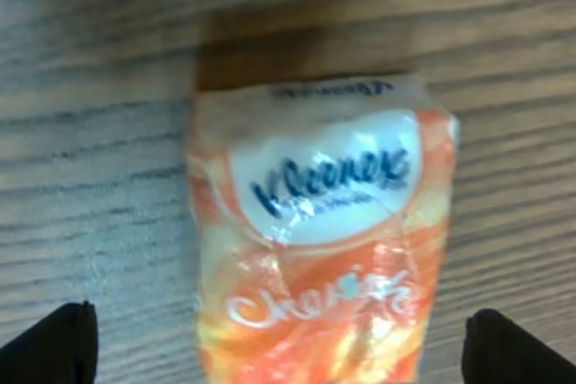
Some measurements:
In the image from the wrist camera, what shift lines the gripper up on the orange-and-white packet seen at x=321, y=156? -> right 0.3 inches; up 1.0 inches
